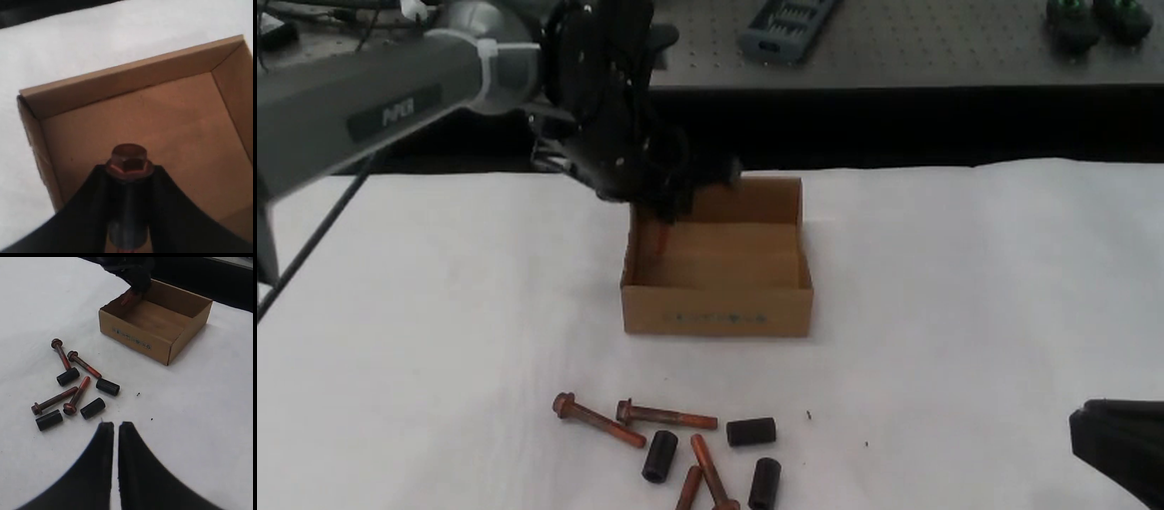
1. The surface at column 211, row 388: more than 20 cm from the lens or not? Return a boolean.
True
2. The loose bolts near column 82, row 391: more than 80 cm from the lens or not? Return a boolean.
False
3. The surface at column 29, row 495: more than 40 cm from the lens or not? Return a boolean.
False
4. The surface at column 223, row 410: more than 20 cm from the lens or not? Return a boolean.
True
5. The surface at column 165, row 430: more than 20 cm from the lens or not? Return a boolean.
True
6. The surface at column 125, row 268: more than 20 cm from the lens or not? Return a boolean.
True
